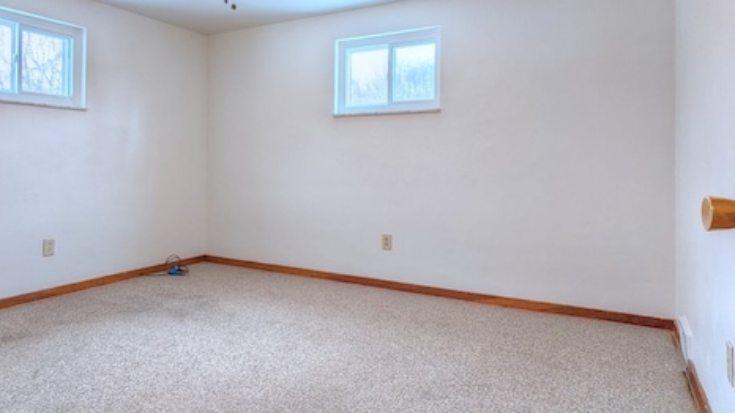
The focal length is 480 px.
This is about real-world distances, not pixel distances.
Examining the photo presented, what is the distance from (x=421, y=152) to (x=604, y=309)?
160 centimetres

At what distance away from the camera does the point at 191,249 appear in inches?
179

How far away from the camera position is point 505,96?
3.43 m

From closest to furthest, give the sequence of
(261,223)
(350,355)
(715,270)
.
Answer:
(715,270) → (350,355) → (261,223)

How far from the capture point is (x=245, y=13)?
3.91 metres

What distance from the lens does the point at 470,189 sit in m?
3.58

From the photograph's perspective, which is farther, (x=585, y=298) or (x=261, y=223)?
(x=261, y=223)

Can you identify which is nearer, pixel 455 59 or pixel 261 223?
pixel 455 59

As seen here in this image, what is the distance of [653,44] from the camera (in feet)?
9.93

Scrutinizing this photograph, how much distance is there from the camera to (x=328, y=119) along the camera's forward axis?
4.07 metres

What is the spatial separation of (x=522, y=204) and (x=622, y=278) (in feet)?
2.42

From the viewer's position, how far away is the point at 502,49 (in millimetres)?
3421

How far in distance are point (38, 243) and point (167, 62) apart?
6.34ft

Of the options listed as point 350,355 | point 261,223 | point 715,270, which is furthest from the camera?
point 261,223

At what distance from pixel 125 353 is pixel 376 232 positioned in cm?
212

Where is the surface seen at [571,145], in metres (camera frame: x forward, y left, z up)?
(3.27, -1.32, 0.40)

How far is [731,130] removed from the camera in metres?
1.60

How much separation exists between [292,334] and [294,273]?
156 cm

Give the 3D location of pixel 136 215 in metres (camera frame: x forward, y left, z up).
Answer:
(3.98, 2.02, -0.07)

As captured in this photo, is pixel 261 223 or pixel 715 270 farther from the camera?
pixel 261 223

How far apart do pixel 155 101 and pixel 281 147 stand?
3.94ft

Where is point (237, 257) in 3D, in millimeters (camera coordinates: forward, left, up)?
(4559, 1277, -496)

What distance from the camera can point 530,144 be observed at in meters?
3.38
